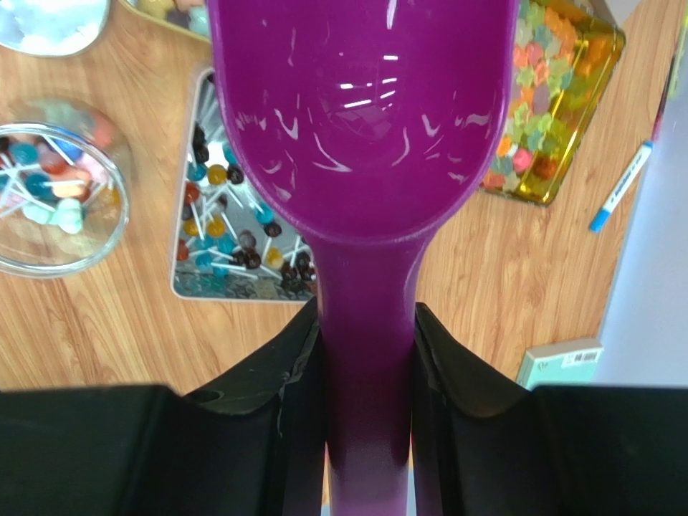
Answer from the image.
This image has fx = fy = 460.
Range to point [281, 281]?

~42.5 centimetres

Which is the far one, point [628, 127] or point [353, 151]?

Point [628, 127]

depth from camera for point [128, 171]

~34.7 centimetres

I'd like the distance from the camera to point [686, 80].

~51.1 centimetres

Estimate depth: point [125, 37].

~31.5 centimetres

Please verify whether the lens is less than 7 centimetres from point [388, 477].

No

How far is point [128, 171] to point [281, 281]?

~15.3 centimetres

